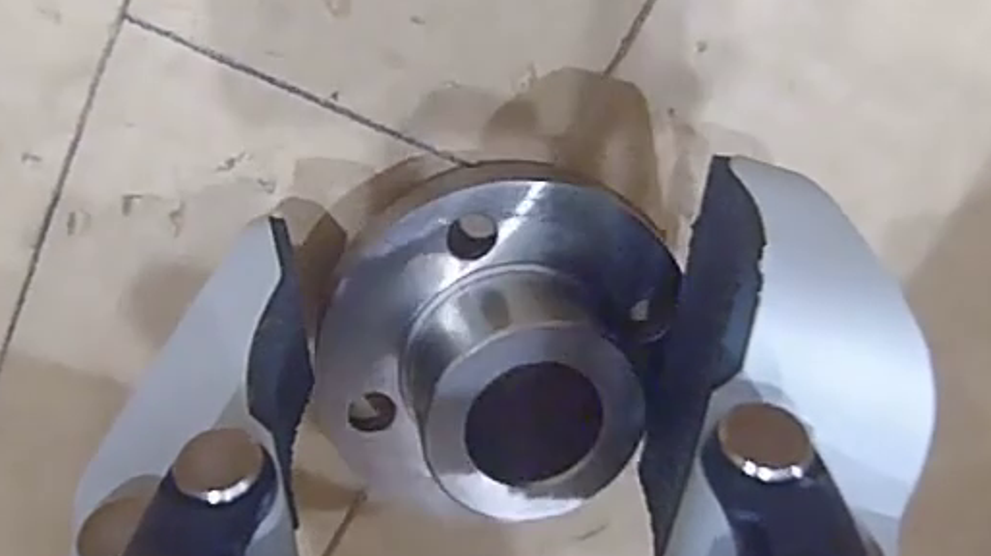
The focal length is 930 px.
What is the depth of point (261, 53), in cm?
12.0
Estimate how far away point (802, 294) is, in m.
0.098
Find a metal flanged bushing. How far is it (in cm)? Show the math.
Location: (483, 329)
Edges: (330, 303), (636, 375)
Span in pixels = √((636 - 330)² + (375 - 303)²) = 314 px
True span ≈ 3.9 cm
Depth = focal length × true span / span in pixels = 930 × 3.9 / 314 = 11.6 cm
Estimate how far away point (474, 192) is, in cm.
11.5
